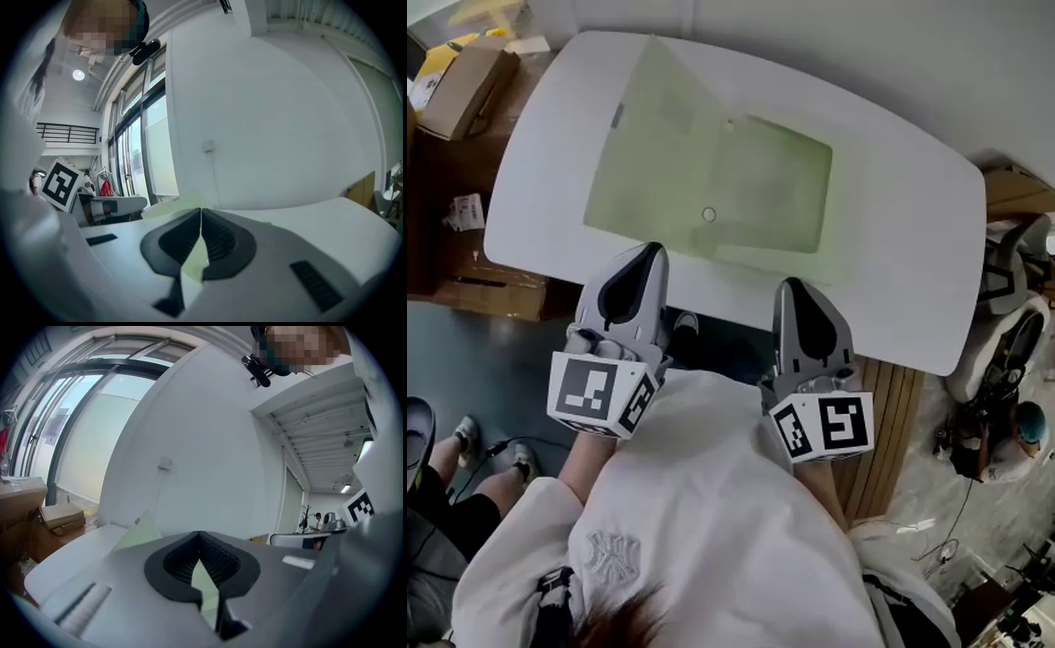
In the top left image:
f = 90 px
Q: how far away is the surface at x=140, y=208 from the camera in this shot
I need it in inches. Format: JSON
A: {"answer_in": 6.3}
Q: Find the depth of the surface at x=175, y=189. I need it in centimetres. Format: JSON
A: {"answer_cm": 131.4}
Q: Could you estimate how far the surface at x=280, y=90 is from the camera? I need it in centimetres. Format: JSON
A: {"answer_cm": 48.7}
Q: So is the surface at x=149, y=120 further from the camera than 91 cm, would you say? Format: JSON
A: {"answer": true}
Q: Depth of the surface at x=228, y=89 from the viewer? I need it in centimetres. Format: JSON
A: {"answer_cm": 65.5}
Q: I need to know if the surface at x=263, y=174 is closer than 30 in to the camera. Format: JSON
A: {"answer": true}
